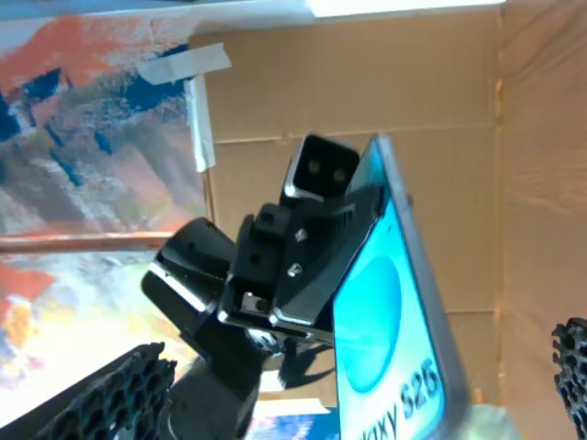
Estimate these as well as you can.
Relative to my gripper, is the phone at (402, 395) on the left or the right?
Right for the phone at (402, 395).
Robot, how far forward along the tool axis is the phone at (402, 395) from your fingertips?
Something like 0.010 meters.
